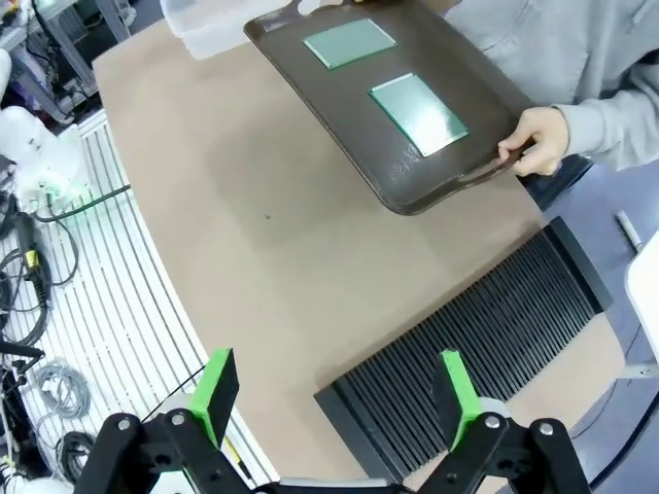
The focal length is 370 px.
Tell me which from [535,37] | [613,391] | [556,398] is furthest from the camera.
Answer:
[613,391]

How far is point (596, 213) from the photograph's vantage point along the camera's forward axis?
4.830ft

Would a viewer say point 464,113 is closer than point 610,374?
Yes

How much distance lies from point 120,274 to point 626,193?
2.232 m

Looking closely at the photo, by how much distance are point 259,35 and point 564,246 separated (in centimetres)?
58.4

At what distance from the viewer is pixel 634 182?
153.5cm

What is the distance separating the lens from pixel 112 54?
677 mm

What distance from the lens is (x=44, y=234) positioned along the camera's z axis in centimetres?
70.4

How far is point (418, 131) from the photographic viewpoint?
1.417 ft

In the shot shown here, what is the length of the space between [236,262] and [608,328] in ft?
2.124

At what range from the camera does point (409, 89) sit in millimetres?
452

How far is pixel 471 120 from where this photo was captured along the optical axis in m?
0.440

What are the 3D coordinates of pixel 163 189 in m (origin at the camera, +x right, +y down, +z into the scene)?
(-0.284, -0.113, 0.585)

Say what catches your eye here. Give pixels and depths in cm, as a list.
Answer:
- long black slotted rack [482, 338]: 50.0 cm
- ribbed floor strip [94, 257]: 69.2 cm

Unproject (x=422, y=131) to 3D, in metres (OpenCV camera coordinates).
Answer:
(0.117, -0.155, 0.432)

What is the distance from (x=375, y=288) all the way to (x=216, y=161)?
1.112 feet

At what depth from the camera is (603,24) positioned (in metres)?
0.315

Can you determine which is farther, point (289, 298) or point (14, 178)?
point (14, 178)
